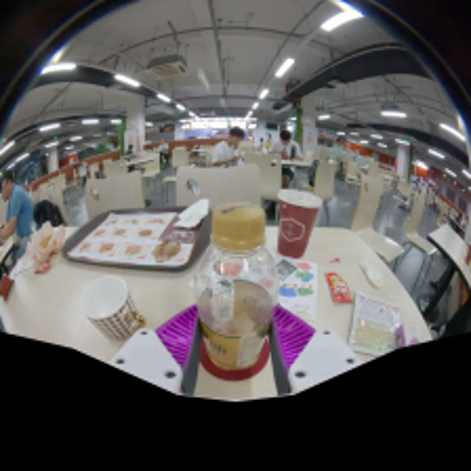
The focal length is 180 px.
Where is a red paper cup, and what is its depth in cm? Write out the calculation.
Pixel: (297, 221)
Edges: (280, 223), (314, 223)
Apparent size = 314 - 280 = 34 px
Real size ~ 6.6 cm
Distance from the camera = focal length * real size / apparent size = 180 * 6.6 / 34 = 34.9 cm
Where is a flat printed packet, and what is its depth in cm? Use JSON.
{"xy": [375, 322], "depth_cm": 20.3}
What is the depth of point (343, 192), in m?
4.474
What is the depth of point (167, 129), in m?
6.574
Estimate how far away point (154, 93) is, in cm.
408.1
